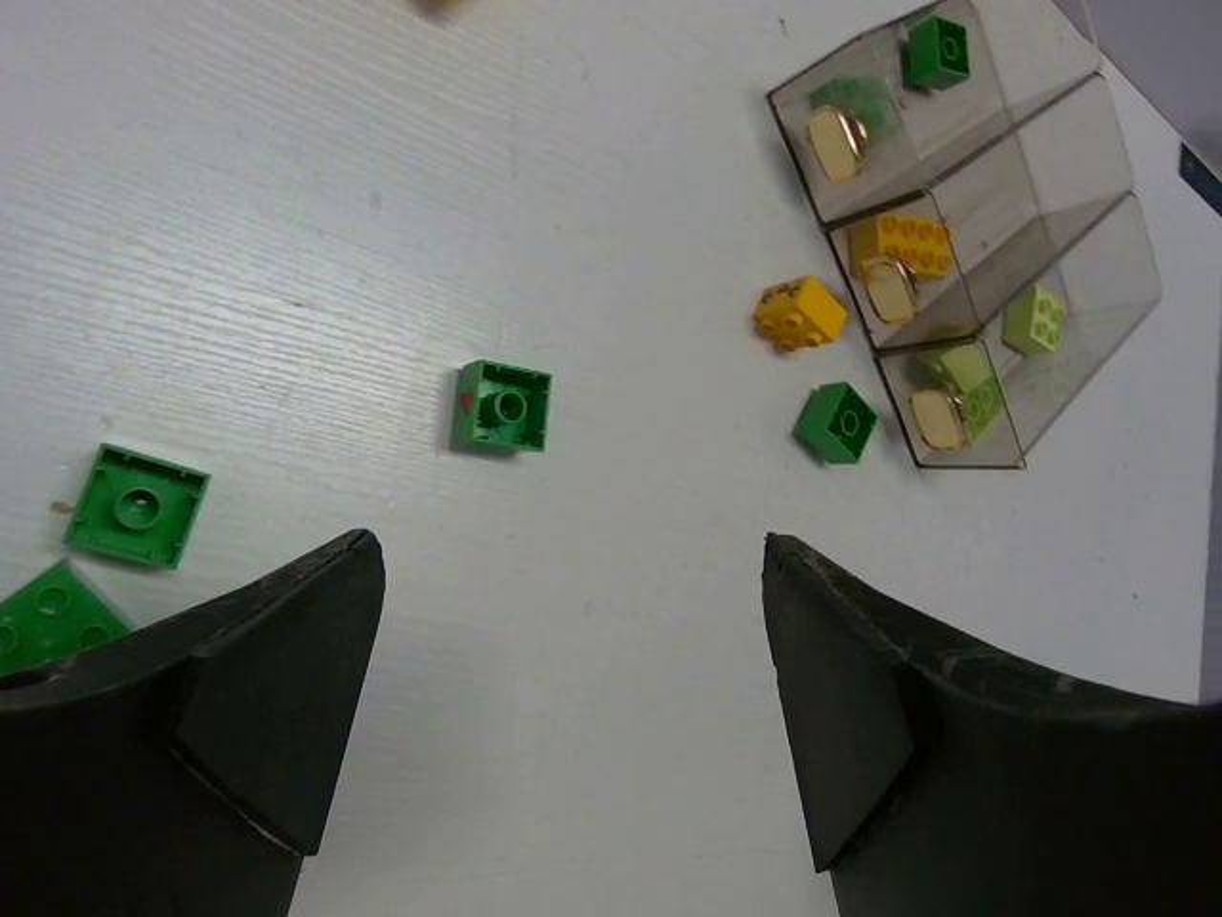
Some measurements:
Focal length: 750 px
Suppose the yellow brick at column 799, row 314 gets bumped rightward in the photo. Does that move it toward the centre? Return JSON. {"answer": "no"}
Which direction should a lid resting on the green lego at column 138, row 505 be shifted in the image to cover the small green brick at column 837, row 421 instead, left or right? Return JSON. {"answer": "right"}
Reading the image from its right edge, does the green lego at column 138, row 505 come later than the yellow brick at column 799, row 314? Return JSON. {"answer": "yes"}
If the arm drove the camera straight at either of the small green brick at column 837, row 421 or the green lego at column 138, row 505 at the same speed, which would leave more time to stop before impact? Return JSON. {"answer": "the small green brick"}
Would a stick that only spans the distance from the camera to the green lego at column 138, row 505 be long enough to touch the yellow brick at column 799, row 314 from the camera? Return JSON. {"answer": "no"}
